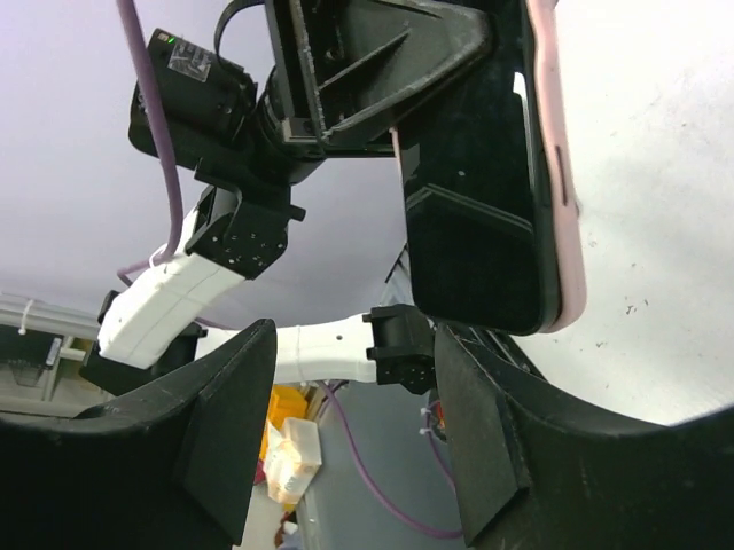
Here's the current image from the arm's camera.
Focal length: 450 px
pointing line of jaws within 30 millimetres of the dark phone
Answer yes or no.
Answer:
No.
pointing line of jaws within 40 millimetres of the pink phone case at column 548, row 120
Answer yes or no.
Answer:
No.
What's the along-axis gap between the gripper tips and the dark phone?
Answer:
51 millimetres.
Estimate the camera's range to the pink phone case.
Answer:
134 millimetres.
